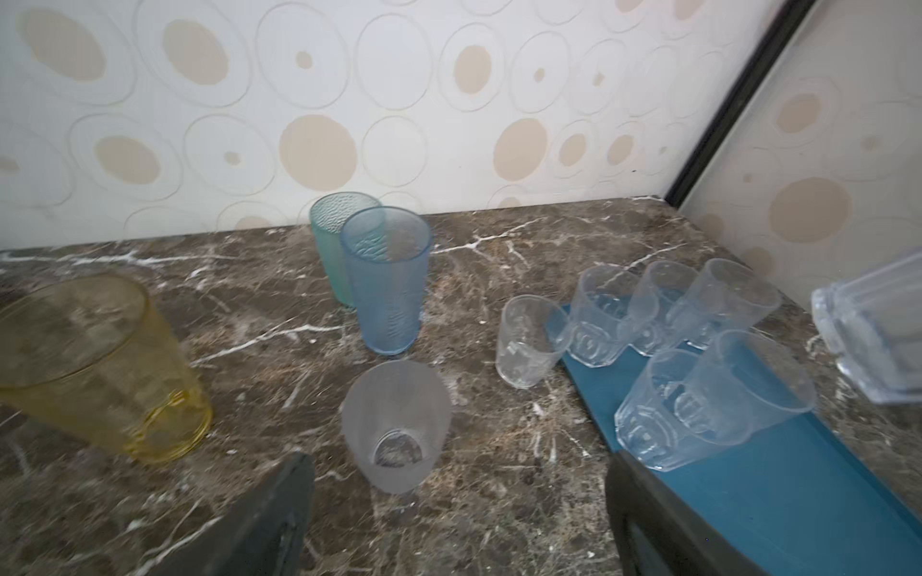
(1) sideways move needed to align with the blue tumbler near (x=382, y=274) (centimetres)? Roughly is fine. Digits only. Use signs: + is left.
Solution: +6
(2) How far should I advance the hand so its fingertips are level with the teal tumbler near (x=331, y=210) (centimetres)? Roughly is fine. Digits only.
Solution: 30
(3) Robot self-check: advance 6 cm in gripper direction; still short of the dark teal tray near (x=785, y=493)?
Solution: yep
(4) I need to line up with the teal tumbler near (x=331, y=210). How far sideways (centimetres)? Roughly is fine. Digits only. Use signs: + is left.
Solution: +14
